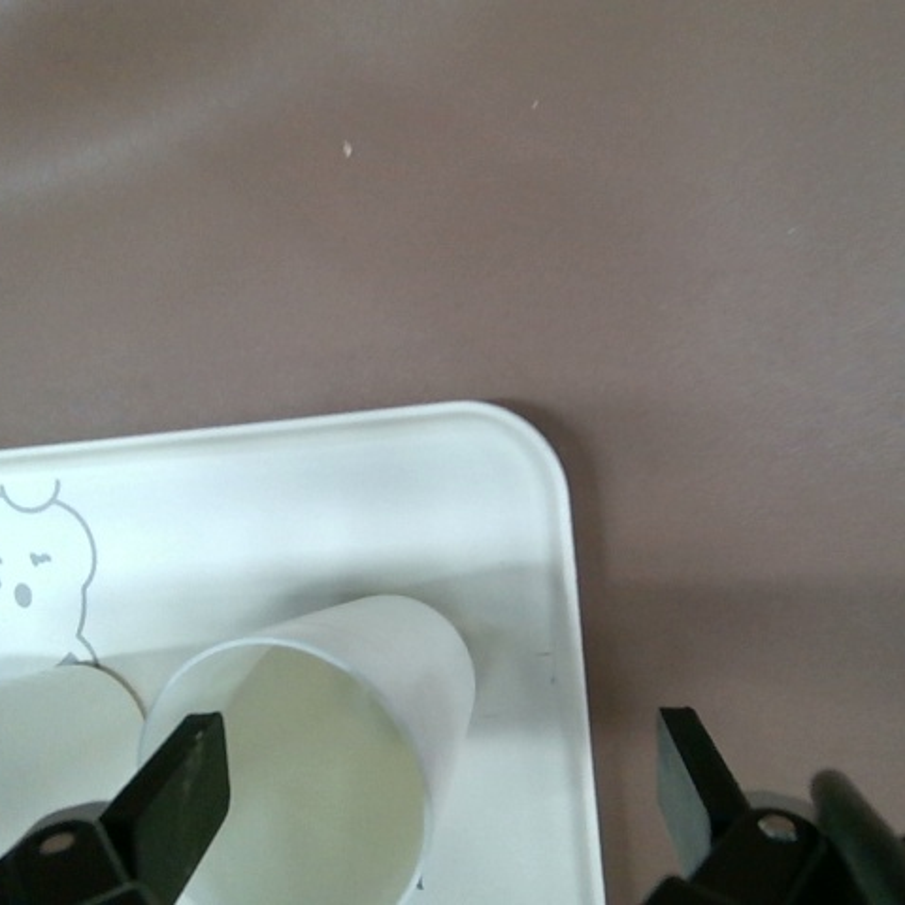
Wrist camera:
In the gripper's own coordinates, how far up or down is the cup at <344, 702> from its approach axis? Down: 2.3 centimetres.
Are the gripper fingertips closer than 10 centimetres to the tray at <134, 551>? No.
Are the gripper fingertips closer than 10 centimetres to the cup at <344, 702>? Yes.
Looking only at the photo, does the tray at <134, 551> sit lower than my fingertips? No.
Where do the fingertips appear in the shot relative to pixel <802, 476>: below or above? Below.
